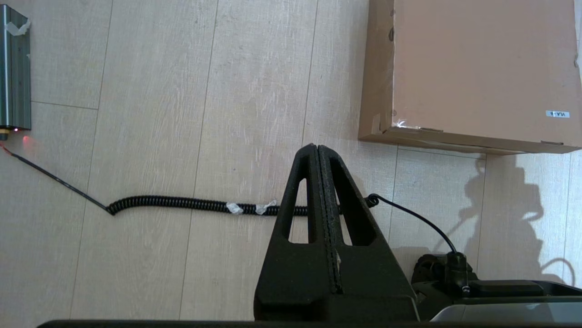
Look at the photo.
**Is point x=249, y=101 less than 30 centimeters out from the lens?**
No

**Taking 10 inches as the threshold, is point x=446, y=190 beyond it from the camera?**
Yes

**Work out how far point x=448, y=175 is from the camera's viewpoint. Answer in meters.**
Approx. 0.613 meters

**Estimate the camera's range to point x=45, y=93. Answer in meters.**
Approx. 0.567 meters

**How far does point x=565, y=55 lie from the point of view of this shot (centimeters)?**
Approx. 45.4 centimeters

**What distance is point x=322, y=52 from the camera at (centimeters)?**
Approx. 59.3 centimeters

